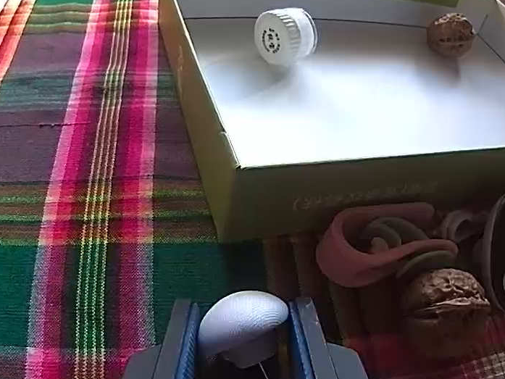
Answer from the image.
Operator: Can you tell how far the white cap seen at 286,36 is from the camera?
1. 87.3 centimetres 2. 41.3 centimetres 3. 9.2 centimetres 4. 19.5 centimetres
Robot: 4.
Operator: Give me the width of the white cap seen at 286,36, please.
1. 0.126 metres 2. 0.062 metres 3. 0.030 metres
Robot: 3.
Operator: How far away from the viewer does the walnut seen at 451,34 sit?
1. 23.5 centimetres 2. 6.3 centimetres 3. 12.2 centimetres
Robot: 1.
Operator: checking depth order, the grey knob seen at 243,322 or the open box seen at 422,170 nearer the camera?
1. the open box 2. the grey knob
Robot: 2.
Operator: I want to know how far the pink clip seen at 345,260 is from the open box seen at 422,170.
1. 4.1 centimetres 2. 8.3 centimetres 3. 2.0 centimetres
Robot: 1.
